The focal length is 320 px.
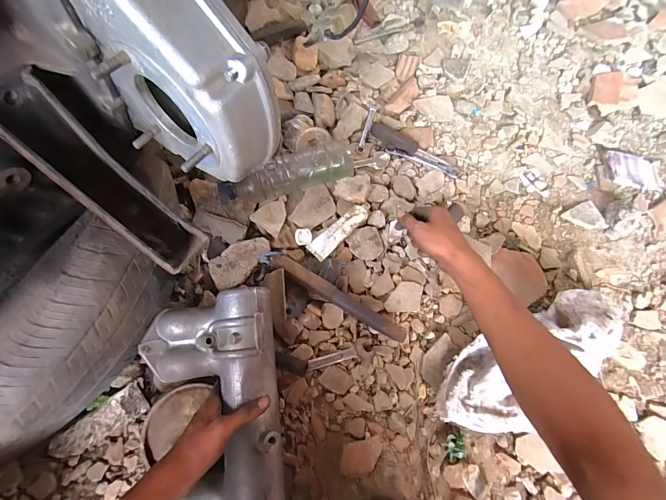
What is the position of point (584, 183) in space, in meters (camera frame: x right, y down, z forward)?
(0.463, -0.122, 0.596)

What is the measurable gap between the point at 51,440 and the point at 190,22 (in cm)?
55.1

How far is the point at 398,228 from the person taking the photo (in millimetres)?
518

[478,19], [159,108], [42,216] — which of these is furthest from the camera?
[478,19]

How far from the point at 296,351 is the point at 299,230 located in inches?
7.74

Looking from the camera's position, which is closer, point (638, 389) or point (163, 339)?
point (163, 339)

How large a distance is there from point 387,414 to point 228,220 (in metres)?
0.405

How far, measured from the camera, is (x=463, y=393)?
0.495m

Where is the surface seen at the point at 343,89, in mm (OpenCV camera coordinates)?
(20, -313, 632)

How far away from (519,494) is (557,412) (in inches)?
10.33

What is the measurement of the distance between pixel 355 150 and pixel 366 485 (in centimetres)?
53.3

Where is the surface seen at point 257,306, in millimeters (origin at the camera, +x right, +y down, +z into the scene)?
(-102, 76, 437)

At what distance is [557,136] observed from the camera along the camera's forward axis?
2.013 feet

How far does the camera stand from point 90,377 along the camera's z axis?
399 millimetres

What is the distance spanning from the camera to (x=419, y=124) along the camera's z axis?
0.617 meters

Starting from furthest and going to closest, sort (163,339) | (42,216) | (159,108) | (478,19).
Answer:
(478,19) → (163,339) → (42,216) → (159,108)

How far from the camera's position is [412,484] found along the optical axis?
0.478 meters

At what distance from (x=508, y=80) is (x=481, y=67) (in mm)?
58

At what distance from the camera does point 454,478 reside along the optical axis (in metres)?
0.476

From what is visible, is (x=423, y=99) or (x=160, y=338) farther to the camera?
(x=423, y=99)

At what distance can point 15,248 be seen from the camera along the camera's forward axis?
1.250 ft

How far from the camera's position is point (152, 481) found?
0.326 meters

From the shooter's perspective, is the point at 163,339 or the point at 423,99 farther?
the point at 423,99
